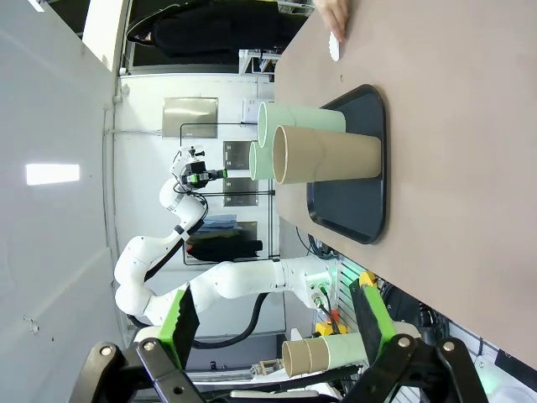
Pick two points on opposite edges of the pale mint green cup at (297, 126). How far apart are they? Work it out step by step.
Actual size ≈ 17.0 cm
Opposite edges: (258, 126), (345, 126)
Size in the image = 345 - 258 = 87 px
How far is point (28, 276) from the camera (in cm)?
181.3
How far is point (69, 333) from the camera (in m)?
2.355
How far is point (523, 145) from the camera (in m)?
0.203
